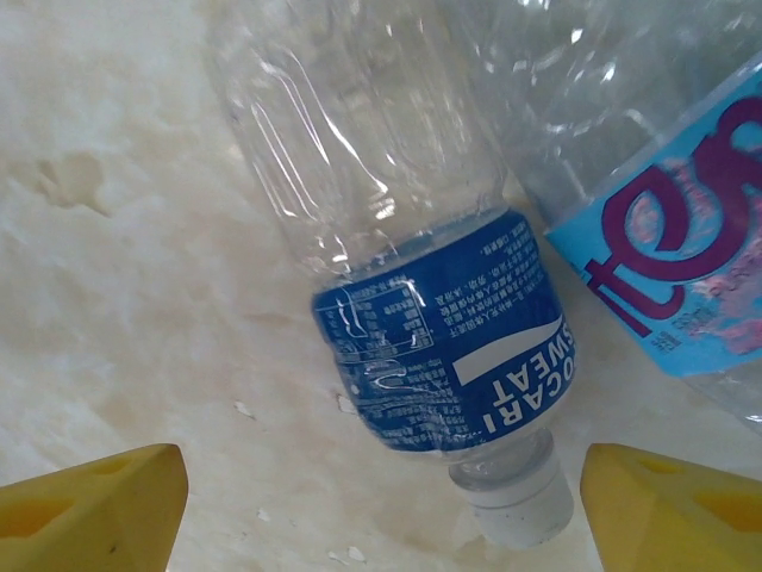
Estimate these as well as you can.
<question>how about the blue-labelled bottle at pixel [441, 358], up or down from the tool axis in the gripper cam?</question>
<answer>up</answer>
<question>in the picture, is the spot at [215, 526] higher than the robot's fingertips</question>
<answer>no</answer>
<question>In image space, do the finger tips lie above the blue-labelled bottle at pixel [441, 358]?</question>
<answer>no</answer>
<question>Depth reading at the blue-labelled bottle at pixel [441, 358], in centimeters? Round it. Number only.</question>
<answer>11</answer>
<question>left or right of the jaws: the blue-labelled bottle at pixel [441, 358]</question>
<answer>right</answer>
